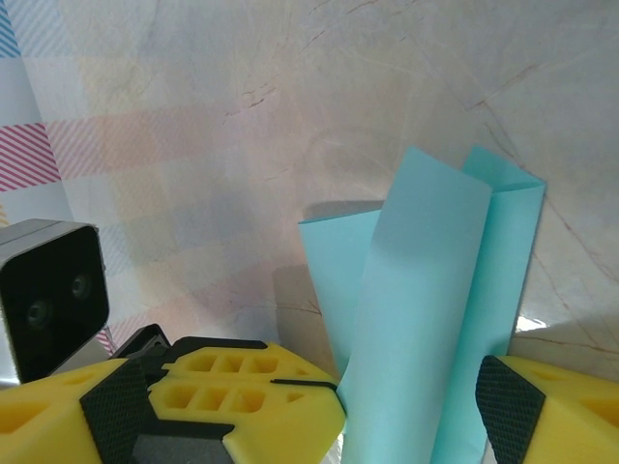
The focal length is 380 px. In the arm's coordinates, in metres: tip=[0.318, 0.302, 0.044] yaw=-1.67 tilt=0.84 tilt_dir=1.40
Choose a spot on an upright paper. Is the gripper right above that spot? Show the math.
Upright paper: pixel (427, 318)
Spot straight below the gripper: (361, 342)
Gap right in the picture ≈ 0.017 m
Gap up in the picture ≈ 0.016 m
Picture right, in the arm's axes = (cos(yaw), sin(yaw)) = (cos(-1.67), sin(-1.67)) = (-0.099, -0.995)
Picture up, in the arm's axes = (-sin(yaw), cos(yaw)) = (0.995, -0.099)
Move = gap right × picture right + gap up × picture up = 0.017 × (-0.099, -0.995) + 0.016 × (0.995, -0.099) = (0.014, -0.018) m
Goal = tip + move = (0.318, 0.302) + (0.014, -0.018) = (0.332, 0.284) m
Length of the move = √(0.014² + (-0.018)²) = 0.023 m
Lined up (within 0.02 m)? 0.023 ≥ 0.02, so no
